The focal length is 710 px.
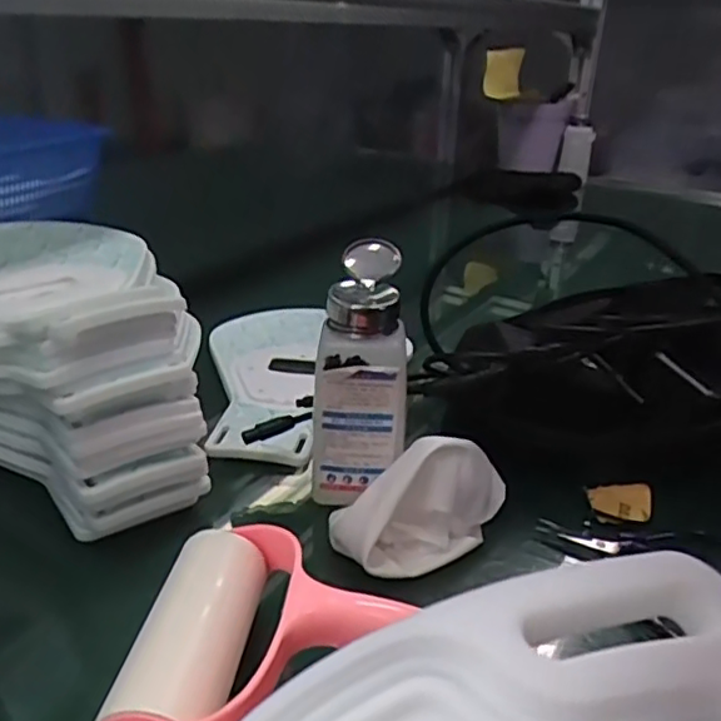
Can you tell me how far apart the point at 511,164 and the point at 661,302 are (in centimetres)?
72.5

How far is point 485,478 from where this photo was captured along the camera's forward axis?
39.3 centimetres

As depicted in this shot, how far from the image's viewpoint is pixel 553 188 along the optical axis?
3.784 ft

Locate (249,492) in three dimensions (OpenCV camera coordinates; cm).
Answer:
(-7.2, 8.6, 46.7)

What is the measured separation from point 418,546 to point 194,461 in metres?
0.133

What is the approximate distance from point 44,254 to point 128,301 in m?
0.190

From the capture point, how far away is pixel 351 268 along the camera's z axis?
1.324 ft

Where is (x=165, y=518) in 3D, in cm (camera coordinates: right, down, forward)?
(-11.3, 9.2, 41.4)

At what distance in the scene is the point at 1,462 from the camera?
0.440 meters

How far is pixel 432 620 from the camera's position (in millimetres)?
80

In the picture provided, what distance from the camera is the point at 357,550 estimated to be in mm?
365

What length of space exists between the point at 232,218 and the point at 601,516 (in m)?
1.621

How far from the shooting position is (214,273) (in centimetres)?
202.4

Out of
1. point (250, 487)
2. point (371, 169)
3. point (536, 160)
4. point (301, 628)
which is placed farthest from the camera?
point (371, 169)

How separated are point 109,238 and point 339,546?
29.6cm

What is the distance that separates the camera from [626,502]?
0.431 meters

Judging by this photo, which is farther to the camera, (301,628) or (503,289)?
(503,289)

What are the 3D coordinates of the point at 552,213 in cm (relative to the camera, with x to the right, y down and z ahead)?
(32.1, -24.6, 119.4)

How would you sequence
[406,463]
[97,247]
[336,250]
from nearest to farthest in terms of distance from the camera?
[406,463], [97,247], [336,250]

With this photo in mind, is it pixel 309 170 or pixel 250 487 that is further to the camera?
pixel 309 170

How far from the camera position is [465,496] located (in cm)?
38.1

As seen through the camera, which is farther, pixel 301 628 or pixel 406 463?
pixel 406 463

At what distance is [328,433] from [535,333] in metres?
0.186
